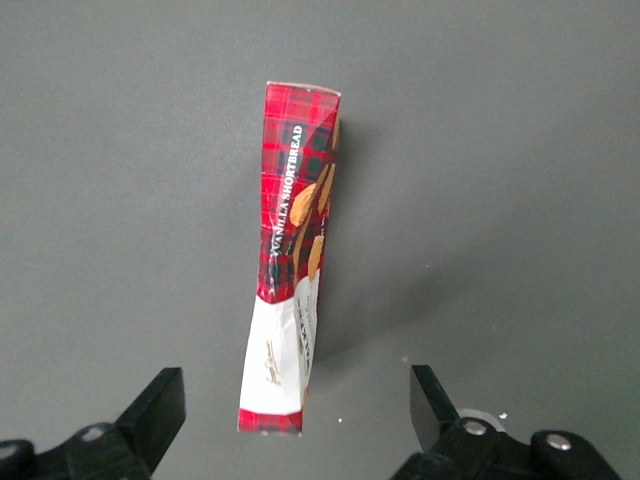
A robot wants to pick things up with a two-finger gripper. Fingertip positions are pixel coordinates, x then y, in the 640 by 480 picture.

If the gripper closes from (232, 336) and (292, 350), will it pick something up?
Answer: No

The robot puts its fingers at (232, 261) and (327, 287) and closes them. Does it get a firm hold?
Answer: Yes

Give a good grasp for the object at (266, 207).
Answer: [[246, 262], [314, 269]]

